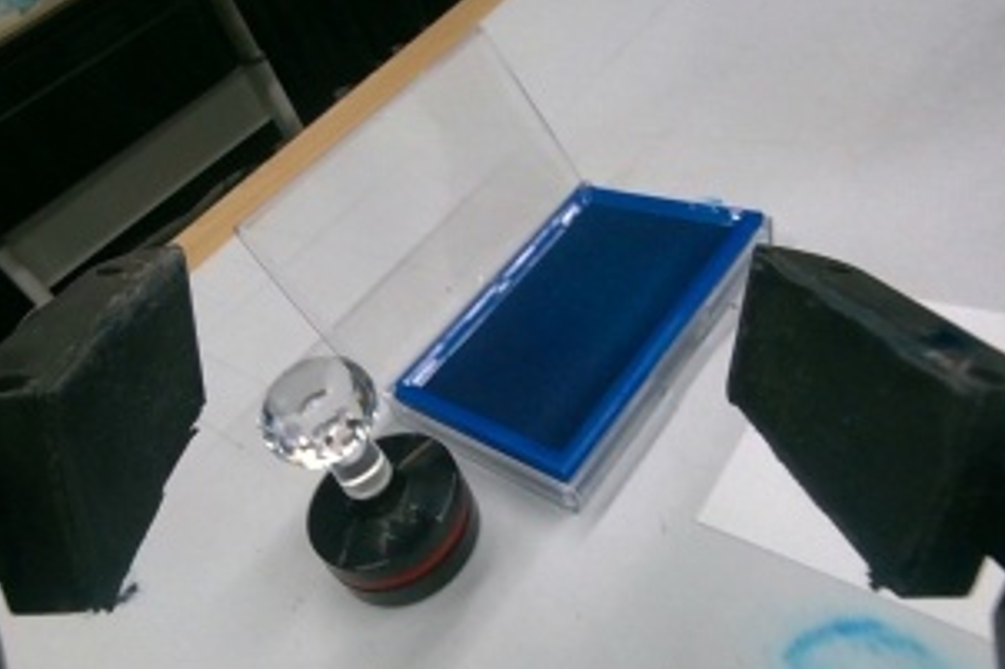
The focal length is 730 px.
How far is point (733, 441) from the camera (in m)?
0.225
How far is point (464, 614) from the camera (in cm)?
21.7
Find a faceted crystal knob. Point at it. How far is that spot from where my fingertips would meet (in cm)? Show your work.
Where the fingertips would meet: pixel (462, 305), depth ≈ 10.8 cm
Faceted crystal knob: pixel (317, 404), depth ≈ 19.8 cm
Ahead = object depth − fingertip depth = 19.8 − 10.8 = 9.0 cm
Right of the fingertips ≈ -3.5 cm
Down from the fingertips ≈ 2.3 cm
Distance = √(ahead² + right² + down²) = √(9.0² + (-3.5)² + 2.3²) = 9.9 cm
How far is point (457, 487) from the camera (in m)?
0.224
